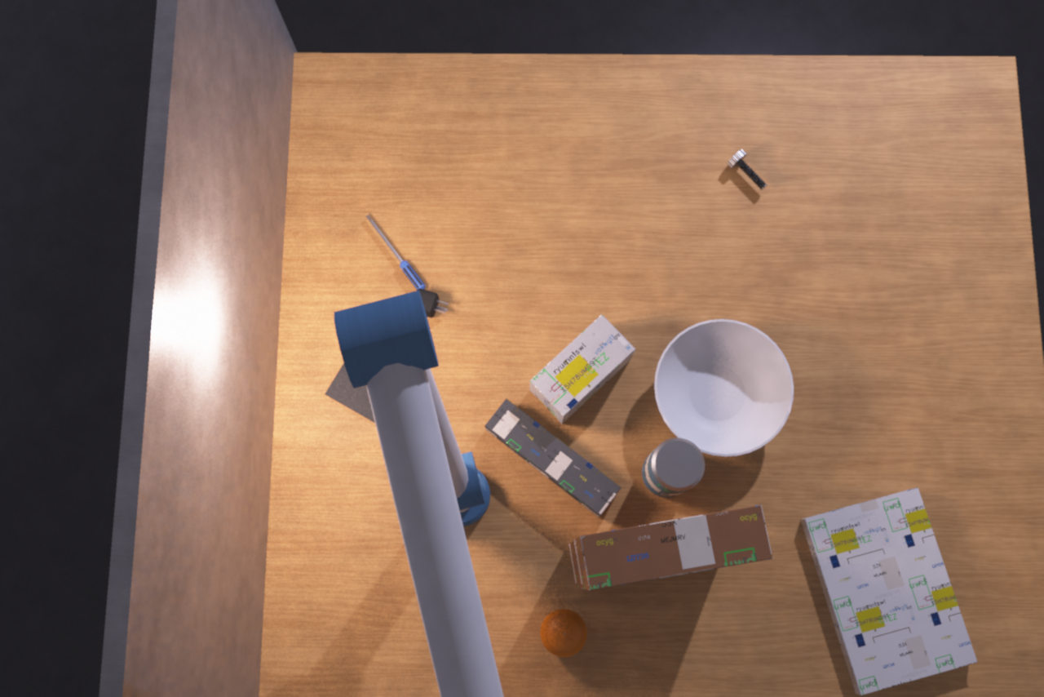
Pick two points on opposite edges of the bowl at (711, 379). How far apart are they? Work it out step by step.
Real size ≈ 18.2 cm
Edges: (665, 351), (784, 423)
Apparent size = √((784 - 665)² + (423 - 351)²) = 139 px
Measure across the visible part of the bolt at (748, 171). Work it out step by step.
Real size ≈ 6.2 cm
Edges: (733, 156), (765, 187)
Apparent size = √((765 - 733)² + (187 - 156)²) = 45 px
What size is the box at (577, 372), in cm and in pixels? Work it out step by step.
Real size ≈ 13.7 cm
Edges: (543, 404), (619, 333)
Apparent size = √((619 - 543)² + (404 - 333)²) = 104 px
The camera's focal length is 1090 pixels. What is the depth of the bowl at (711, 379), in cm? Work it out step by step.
Distance from the camera = focal length × real size / apparent size = 1090 × 18.2 / 139 = 142.7 cm
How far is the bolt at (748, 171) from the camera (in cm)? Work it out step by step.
Distance from the camera = focal length × real size / apparent size = 1090 × 6.2 / 45 = 150.2 cm
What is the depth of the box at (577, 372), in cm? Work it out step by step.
Distance from the camera = focal length × real size / apparent size = 1090 × 13.7 / 104 = 143.6 cm
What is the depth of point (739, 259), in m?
1.517
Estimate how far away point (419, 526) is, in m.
0.839
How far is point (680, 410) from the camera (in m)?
1.462
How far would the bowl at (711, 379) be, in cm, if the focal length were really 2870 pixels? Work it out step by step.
Distance from the camera = focal length × real size / apparent size = 2870 × 18.2 / 139 = 375.8 cm
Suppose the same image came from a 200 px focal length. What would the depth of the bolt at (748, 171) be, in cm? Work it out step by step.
Distance from the camera = focal length × real size / apparent size = 200 × 6.2 / 45 = 27.6 cm
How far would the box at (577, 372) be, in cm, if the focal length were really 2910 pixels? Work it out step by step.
Distance from the camera = focal length × real size / apparent size = 2910 × 13.7 / 104 = 383.3 cm
